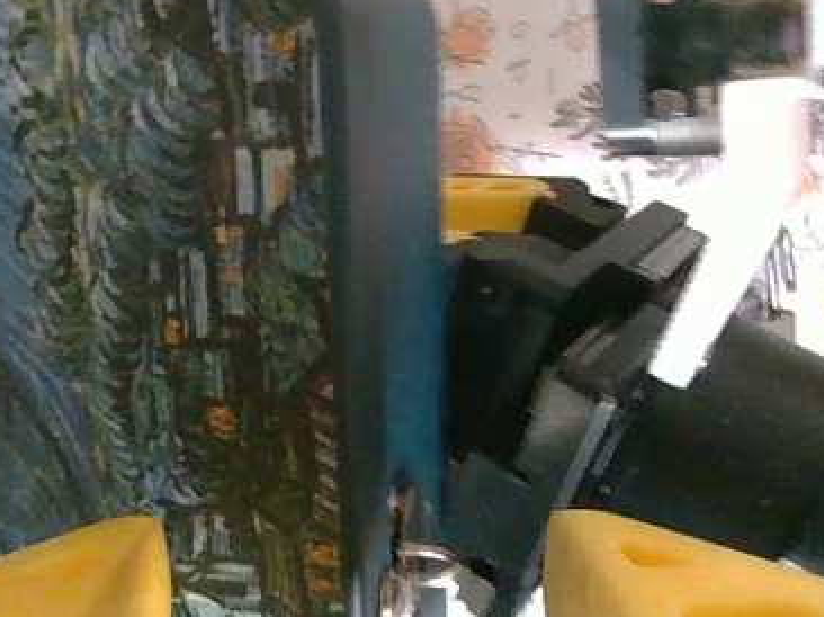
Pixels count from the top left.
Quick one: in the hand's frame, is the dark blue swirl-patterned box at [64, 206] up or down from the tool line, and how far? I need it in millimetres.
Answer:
up 28mm
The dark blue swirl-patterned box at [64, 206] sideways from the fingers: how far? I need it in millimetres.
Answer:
left 35mm
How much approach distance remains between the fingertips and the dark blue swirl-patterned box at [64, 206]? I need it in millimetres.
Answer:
27mm
